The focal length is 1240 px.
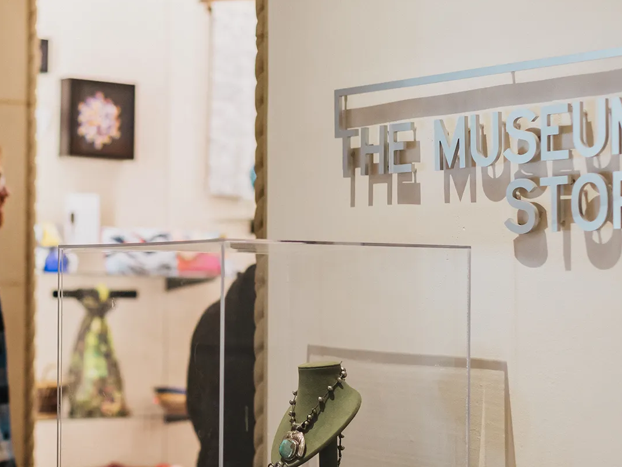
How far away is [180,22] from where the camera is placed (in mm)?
4926

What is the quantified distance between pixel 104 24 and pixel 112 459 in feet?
9.88

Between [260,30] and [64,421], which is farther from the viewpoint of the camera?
[260,30]

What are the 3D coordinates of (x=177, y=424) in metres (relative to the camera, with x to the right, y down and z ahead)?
(-0.21, 0.30, 1.96)

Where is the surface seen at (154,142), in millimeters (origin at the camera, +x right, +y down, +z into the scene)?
(-615, -358, 4869)

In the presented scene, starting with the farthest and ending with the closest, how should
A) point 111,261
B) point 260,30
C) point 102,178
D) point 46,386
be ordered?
point 102,178
point 46,386
point 260,30
point 111,261

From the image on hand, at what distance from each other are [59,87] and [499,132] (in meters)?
2.93

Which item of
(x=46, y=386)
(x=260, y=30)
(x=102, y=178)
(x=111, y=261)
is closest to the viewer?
(x=111, y=261)

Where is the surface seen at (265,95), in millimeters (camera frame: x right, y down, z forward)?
(-92, -279, 2517)

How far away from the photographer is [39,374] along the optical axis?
3.78 m

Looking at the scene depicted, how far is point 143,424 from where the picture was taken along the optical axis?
2050 mm

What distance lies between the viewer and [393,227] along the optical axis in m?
2.26

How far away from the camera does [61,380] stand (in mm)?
2115

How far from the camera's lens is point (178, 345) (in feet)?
6.40

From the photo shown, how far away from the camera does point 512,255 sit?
6.79ft

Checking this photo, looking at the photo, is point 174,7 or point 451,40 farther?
point 174,7

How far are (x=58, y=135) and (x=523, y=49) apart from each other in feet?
9.58

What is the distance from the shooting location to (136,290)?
79.6 inches

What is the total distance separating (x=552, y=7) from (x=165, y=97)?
3.03 m

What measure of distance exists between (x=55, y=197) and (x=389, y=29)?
263 cm

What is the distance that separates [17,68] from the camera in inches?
147

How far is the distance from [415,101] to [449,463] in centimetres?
63

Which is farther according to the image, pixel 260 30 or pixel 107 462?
pixel 260 30
